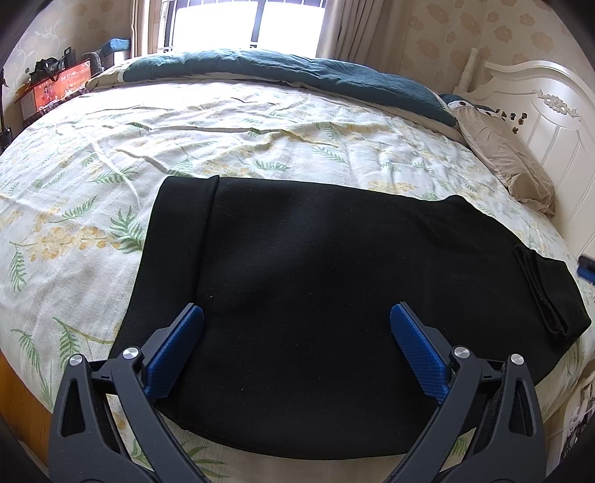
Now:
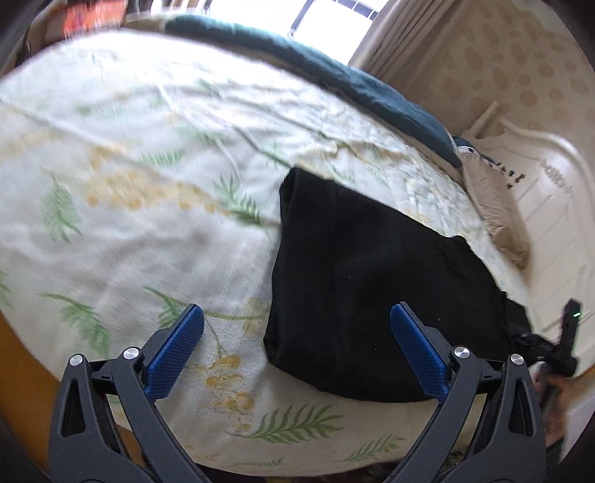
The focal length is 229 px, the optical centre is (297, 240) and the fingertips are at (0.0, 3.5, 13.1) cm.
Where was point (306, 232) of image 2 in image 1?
[161, 245]
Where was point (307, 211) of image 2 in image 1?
[162, 221]
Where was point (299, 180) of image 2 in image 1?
[161, 190]
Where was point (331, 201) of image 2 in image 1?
[201, 202]
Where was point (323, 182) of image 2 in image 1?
[197, 183]
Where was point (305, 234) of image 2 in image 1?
[159, 248]
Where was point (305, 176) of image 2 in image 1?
[172, 183]
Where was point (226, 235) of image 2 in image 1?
[109, 266]
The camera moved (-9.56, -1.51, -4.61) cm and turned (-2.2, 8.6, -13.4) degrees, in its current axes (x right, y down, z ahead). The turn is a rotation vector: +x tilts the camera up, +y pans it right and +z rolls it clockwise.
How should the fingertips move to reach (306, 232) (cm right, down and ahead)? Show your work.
Same point in image 1: (161, 245)
Lens distortion: too large to triangulate
Depth ≈ 14.8 cm
Right of the camera = (x − centre x) × depth / focal length = (306 − 297) × 14.8 / 229 = 0.6 cm
Down from the camera = (y − centre y) × depth / focal length = (232 − 240) × 14.8 / 229 = -0.5 cm
From the fingertips = (right, down, depth) − fingertips = (0.6, -0.5, 14.8) − (0.0, 3.5, 13.1) = (0.6, -4.0, 1.7) cm
Between the fingers? no
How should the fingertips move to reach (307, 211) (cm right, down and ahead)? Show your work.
Same point in image 1: (162, 221)
Lens distortion: large, but it mostly cancels out here
With the camera's turn undone = (162, 221) rotated by (2.2, -8.6, 13.4) degrees = (120, 171)
Parallax in x = 120 − 307 = -187 px
Pixels from centre = 120 − 297 = -177 px
Depth = (focal length × move right − pixels from centre × move ahead) / parallax = (229 × (-9.56) − (-177) × (-4.61)) / (-187) = (-2189.24 − 815.97) / (-187) = -3005.21 / (-187) = 16.1 cm
Right of the camera = (x − centre x) × depth / focal length = (307 − 297) × 16.1 / 229 = 0.7 cm
Down from the camera = (y − centre y) × depth / focal length = (211 − 240) × 16.1 / 229 = -2.0 cm
From the fingertips = (right, down, depth) − fingertips = (0.7, -2.0, 16.1) − (0.0, 3.5, 13.1) = (0.7, -5.5, 3.0) cm
Between the fingers? no
